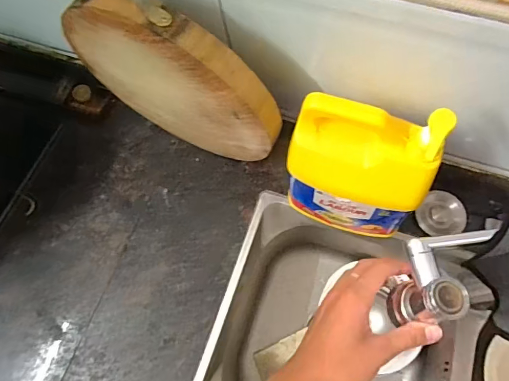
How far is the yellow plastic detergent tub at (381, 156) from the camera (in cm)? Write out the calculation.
Opposite edges: (287, 152), (438, 171)
Physical size ~ 20.9 cm
Size in the image = sqrt((438 - 287)**2 + (171 - 152)**2) = 152 px
Focal length ~ 400 px
Depth = focal length * physical size / size in the image = 400 * 20.9 / 152 = 55.0 cm
